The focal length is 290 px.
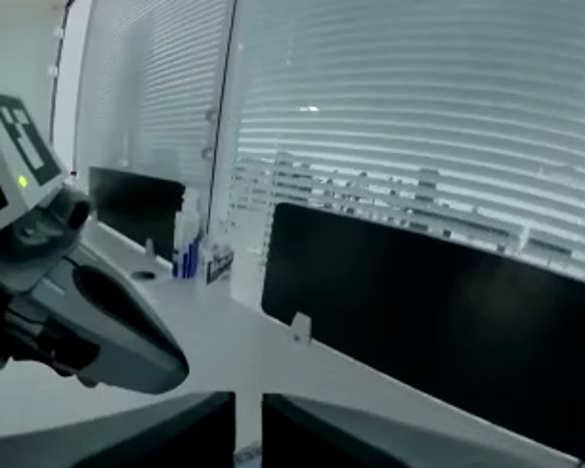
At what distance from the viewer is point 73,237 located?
14.1 centimetres

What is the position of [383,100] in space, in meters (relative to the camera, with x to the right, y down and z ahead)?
(0.144, -0.208, 0.430)

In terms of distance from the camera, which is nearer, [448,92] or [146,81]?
[448,92]

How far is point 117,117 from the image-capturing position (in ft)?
3.07

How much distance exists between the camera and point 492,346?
1.134 feet

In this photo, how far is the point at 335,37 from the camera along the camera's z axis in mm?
456

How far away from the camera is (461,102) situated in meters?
0.37

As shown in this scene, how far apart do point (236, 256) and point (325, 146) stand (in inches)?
12.27

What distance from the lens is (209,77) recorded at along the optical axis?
63.7 centimetres

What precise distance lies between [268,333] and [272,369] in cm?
10.3

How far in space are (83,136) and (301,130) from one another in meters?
1.26

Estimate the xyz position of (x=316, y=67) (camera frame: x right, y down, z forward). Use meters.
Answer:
(0.049, -0.298, 0.485)

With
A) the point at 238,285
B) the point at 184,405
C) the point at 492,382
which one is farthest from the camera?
the point at 238,285

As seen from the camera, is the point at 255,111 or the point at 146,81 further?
the point at 146,81

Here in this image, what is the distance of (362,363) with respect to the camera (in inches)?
18.22

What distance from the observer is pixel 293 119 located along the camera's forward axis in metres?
0.52

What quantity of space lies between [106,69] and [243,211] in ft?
3.34

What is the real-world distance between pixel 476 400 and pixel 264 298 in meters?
0.41

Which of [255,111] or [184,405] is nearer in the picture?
[184,405]

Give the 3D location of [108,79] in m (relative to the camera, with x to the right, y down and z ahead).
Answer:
(-0.746, -0.662, 0.979)

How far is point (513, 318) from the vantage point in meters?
0.33

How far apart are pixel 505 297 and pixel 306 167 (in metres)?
0.37

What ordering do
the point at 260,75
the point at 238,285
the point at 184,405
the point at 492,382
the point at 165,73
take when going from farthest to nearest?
the point at 165,73 → the point at 238,285 → the point at 260,75 → the point at 492,382 → the point at 184,405
